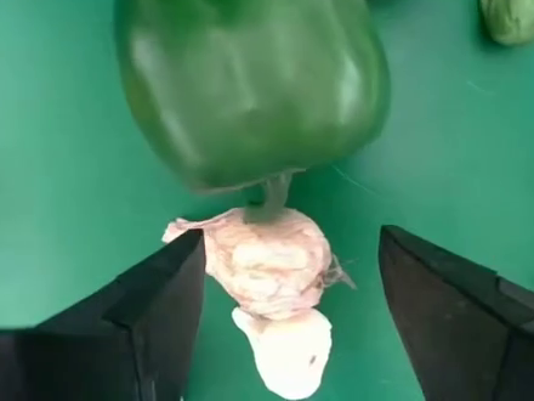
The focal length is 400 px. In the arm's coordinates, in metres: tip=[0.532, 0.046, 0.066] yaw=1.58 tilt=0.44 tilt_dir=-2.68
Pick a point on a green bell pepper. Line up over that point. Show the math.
Green bell pepper: pixel (251, 55)
Where the gripper would land: (293, 238)
Offset right in the image ≈ -0.006 m
Offset up in the image ≈ 0.048 m
Image right, in the arm's axes = (cos(yaw), sin(yaw)) = (cos(1.58), sin(1.58)) = (-0.009, 1.000)
Image up, in the arm's axes = (-sin(yaw), cos(yaw)) = (-1.000, -0.009)
Move = offset right × image right + offset up × image up = -0.006 × (-0.009, 1.000) + 0.048 × (-1.000, -0.009) = (-0.048, -0.006) m
Goal = tip + move = (0.532, 0.046) + (-0.048, -0.006) = (0.484, 0.040) m
Length of the move = √((-0.048)² + (-0.006)²) = 0.048 m
Lined up before moving (within 0.02 m)? 0.048 ≥ 0.02, so no
